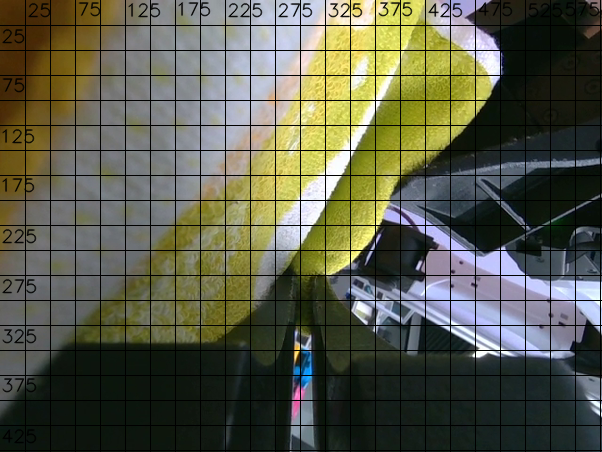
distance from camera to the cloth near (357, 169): 13.4 cm
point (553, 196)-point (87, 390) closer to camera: point (87, 390)
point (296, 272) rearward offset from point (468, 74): 3.0 cm
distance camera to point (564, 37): 15.6 cm
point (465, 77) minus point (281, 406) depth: 6.0 cm
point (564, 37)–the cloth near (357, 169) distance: 11.3 cm
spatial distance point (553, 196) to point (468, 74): 7.4 cm
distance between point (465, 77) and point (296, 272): 8.8 cm
